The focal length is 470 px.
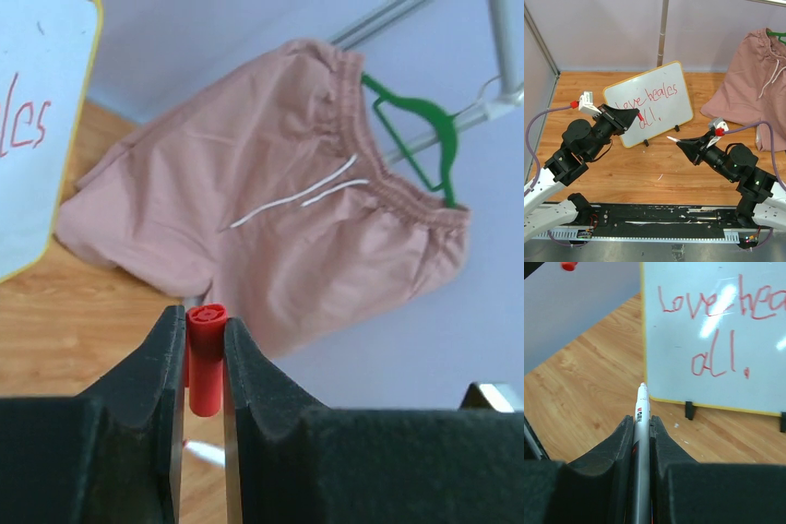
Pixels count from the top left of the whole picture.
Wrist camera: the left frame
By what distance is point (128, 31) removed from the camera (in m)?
0.69

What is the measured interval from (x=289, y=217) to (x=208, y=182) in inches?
5.11

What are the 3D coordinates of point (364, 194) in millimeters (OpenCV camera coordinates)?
(138, -92, 669)

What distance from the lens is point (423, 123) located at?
2.132 feet

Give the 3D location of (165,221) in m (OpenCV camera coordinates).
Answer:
(-0.143, -0.059, 0.686)

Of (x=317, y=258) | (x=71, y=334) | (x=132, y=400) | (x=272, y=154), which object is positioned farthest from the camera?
(x=317, y=258)

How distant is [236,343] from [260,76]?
0.55 m

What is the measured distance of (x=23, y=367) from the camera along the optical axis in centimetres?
46.2

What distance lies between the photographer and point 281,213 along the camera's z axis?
2.302 feet

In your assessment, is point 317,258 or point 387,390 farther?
point 387,390

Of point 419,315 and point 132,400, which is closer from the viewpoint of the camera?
point 132,400

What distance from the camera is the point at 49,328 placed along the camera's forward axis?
51.1 cm

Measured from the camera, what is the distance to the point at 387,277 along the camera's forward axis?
71.3 centimetres

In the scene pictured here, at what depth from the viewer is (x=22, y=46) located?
32.8cm

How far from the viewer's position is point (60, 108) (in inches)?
16.03

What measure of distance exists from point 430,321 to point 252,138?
40.5 centimetres

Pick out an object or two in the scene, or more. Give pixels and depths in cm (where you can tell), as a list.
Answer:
- red cap [206, 372]: 14.0 cm
- green hanger [447, 153]

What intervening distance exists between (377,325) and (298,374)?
0.543ft
